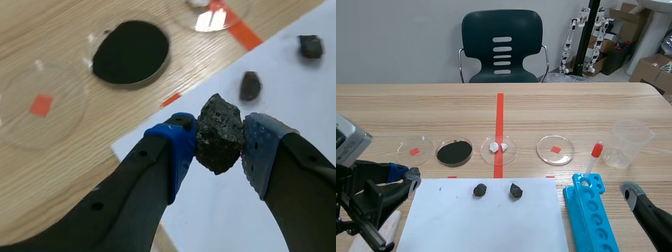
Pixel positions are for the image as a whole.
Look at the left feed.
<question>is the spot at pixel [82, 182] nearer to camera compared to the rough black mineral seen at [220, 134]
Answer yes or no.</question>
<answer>no</answer>
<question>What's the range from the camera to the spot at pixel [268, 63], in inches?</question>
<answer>roughly 10.4 inches</answer>
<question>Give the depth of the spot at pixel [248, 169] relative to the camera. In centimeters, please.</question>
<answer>roughly 13.6 centimeters</answer>
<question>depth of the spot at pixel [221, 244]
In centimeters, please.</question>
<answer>roughly 21.5 centimeters</answer>
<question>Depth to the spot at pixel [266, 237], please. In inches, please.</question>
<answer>roughly 8.4 inches</answer>
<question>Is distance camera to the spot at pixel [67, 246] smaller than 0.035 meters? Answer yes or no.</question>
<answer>no</answer>
